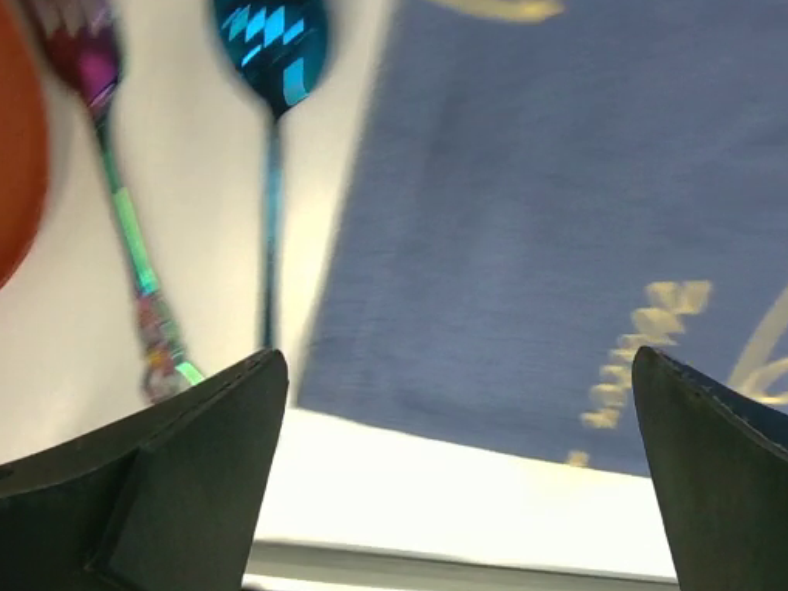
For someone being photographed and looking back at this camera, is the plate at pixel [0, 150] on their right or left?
Right.
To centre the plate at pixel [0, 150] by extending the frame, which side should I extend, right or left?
Left.
